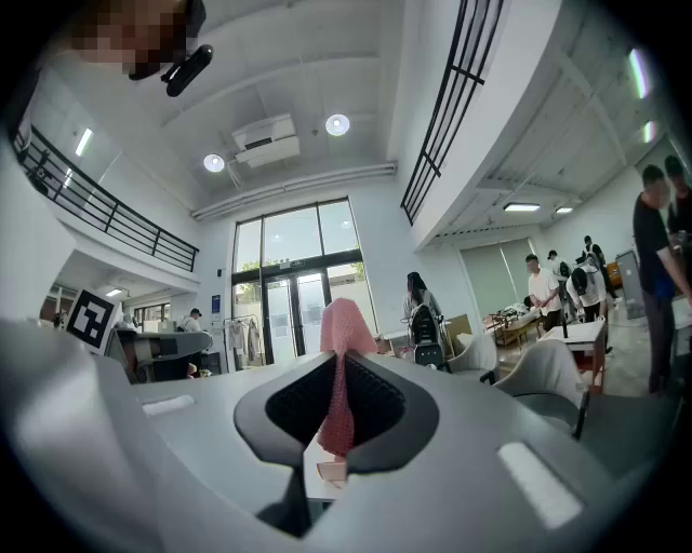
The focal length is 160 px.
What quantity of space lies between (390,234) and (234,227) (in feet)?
14.15

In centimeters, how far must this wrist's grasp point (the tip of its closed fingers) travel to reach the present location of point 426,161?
332.8

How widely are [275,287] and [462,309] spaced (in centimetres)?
423.1

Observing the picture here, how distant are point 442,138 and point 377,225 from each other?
7.217ft

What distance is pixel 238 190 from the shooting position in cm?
396.1

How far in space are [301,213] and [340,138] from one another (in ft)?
7.50

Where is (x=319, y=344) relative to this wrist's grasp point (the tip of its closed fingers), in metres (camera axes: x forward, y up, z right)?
(3.218, -1.495, -0.504)

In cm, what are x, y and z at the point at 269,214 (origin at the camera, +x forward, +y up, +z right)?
(435.2, 165.6, -211.6)

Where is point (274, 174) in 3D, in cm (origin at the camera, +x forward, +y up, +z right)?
(416.0, 284.0, -201.3)

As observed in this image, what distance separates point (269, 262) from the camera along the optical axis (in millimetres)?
3917

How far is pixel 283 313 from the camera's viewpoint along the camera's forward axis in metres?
3.54

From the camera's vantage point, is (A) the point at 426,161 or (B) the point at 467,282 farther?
(B) the point at 467,282

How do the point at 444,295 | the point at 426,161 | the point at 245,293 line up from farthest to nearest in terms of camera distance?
the point at 245,293, the point at 444,295, the point at 426,161

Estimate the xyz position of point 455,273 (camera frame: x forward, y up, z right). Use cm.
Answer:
(322.3, -4.4, 249.0)

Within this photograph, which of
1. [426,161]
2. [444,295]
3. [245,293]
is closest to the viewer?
[426,161]

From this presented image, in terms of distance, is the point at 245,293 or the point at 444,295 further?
the point at 245,293

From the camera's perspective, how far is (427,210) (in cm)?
256.2

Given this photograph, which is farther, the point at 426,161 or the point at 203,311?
the point at 203,311

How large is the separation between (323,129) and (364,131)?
3.493 feet

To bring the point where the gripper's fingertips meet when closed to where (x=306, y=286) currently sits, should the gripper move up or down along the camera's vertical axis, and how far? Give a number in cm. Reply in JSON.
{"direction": "down", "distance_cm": 29.3}

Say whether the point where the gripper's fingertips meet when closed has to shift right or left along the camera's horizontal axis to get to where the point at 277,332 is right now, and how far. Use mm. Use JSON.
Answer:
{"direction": "left", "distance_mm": 1472}

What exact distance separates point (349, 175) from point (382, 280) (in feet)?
8.92

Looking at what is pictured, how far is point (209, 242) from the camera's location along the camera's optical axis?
12.918 ft

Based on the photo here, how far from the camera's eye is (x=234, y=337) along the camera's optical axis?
10.234ft

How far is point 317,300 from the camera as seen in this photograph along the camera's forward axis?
360.7cm

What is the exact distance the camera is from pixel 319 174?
12.128ft

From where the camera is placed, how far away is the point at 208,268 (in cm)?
370.3
